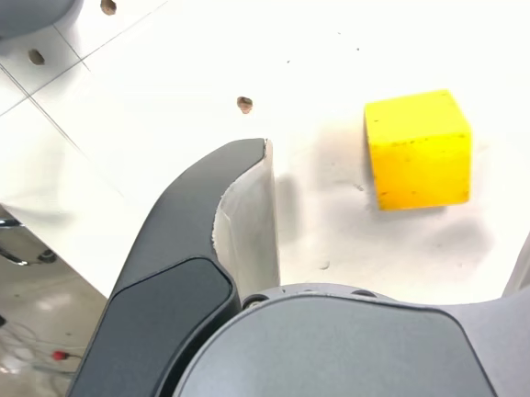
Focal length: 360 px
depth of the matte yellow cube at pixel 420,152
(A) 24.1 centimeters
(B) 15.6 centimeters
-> (B)
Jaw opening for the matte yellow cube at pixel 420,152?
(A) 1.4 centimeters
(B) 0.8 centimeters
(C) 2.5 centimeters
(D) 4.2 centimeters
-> (D)
